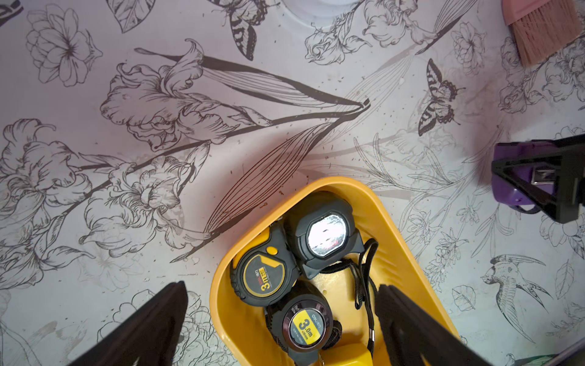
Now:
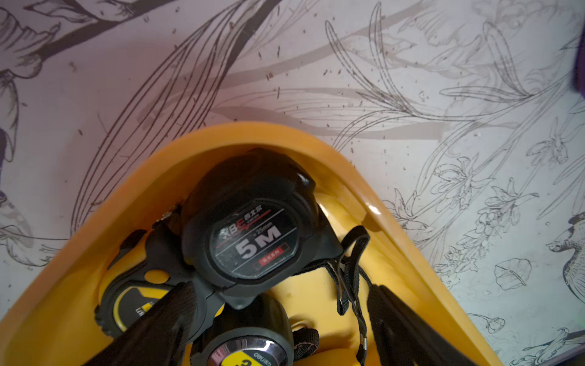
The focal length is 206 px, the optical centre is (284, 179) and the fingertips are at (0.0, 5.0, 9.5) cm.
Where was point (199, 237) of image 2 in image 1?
[304, 226]
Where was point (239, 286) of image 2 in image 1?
[314, 260]
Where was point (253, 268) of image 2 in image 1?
[322, 250]
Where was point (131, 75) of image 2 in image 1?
[264, 149]
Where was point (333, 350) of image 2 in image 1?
[350, 345]
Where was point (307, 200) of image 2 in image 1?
[351, 217]
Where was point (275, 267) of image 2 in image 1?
[333, 251]
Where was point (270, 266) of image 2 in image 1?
[331, 250]
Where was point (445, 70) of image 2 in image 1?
[409, 165]
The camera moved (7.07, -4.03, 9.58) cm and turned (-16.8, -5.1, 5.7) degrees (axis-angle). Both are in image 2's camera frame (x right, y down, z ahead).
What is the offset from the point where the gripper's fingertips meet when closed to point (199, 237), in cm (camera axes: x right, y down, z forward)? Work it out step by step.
In image 1: (304, 226)
Lens distortion: small
Without the rotation = (304, 226) rotated by (16.8, 5.1, -5.7) degrees = (324, 162)
Parallax in x = 324 - 199 = 125 px
Pixels from centre = 324 - 284 = 40 px
Depth = (focal length * move right - pixels from centre * move ahead) / parallax = (206 * 7.07 - 40 * 9.58) / 125 = (1456.42 - 383.2) / 125 = 1073.22 / 125 = 8.6 cm
Right of the camera = (x - centre x) * depth / focal length = (199 - 284) * 8.6 / 206 = -3.5 cm
Down from the camera = (y - centre y) * depth / focal length = (237 - 179) * 8.6 / 206 = 2.4 cm
Offset = (right, down, depth) - fingertips = (-3.5, 2.4, 8.6) - (0.0, 5.0, 9.5) = (-3.5, -2.6, -0.9) cm
Between the fingers? no
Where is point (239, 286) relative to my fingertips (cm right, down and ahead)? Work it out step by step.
In image 1: (314, 260)
Lens distortion: small
Without the rotation = (314, 260) rotated by (16.8, 5.1, -5.7) degrees = (335, 193)
Parallax in x = 335 - 239 = 96 px
Pixels from centre = 335 - 284 = 51 px
Depth = (focal length * move right - pixels from centre * move ahead) / parallax = (206 * 7.07 - 51 * 9.58) / 96 = (1456.42 - 488.58) / 96 = 967.84 / 96 = 10.1 cm
Right of the camera ~ -2.2 cm
Down from the camera ~ 4.9 cm
Offset = (right, down, depth) - fingertips = (-2.2, 4.9, 10.1) - (0.0, 5.0, 9.5) = (-2.2, -0.1, 0.6) cm
Between the fingers? maybe
